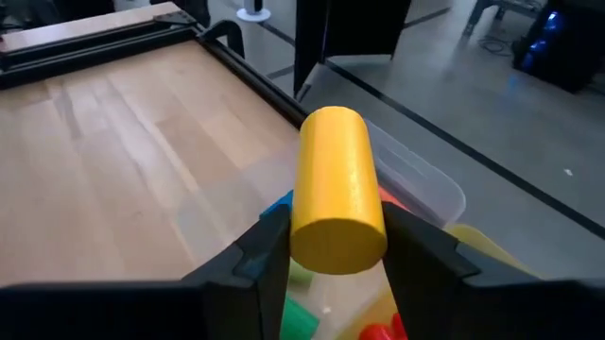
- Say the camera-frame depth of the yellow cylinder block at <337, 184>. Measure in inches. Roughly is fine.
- Somewhere near 4 inches.
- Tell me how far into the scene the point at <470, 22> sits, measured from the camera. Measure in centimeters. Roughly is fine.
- The point at <470, 22> sits about 287 centimeters away.
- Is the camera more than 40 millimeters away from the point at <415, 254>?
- Yes
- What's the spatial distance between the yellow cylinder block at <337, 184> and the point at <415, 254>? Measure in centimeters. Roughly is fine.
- I'd say 3 centimeters.
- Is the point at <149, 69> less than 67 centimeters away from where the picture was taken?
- Yes
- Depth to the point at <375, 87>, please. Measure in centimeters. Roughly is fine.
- It's 214 centimeters away.
